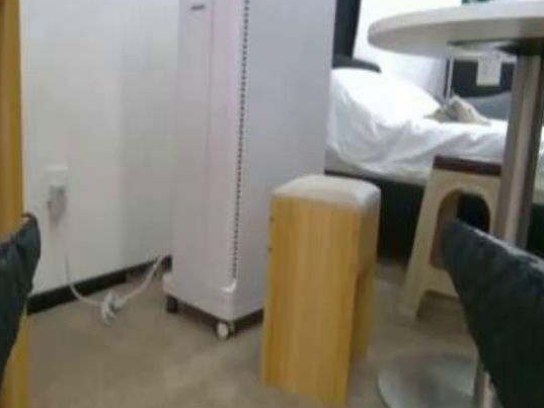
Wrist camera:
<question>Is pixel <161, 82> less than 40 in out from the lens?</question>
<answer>No</answer>
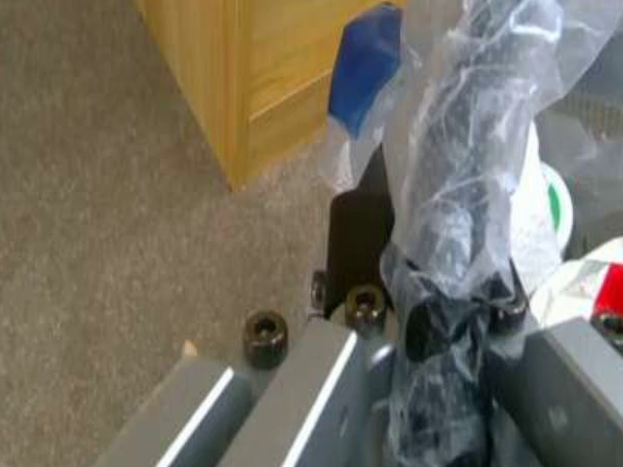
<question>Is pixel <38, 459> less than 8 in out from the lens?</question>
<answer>No</answer>
